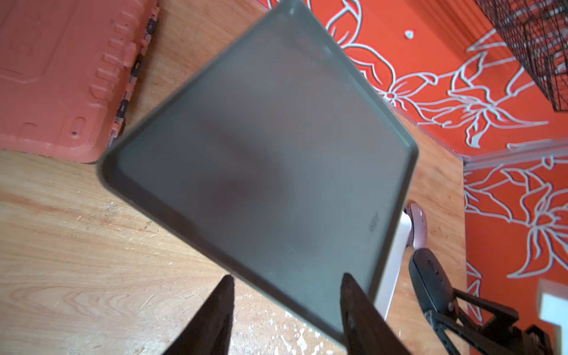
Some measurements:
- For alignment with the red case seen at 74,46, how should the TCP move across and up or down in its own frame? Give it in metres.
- 0.240 m left and 0.106 m up
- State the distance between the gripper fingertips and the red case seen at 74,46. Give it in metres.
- 0.329 m
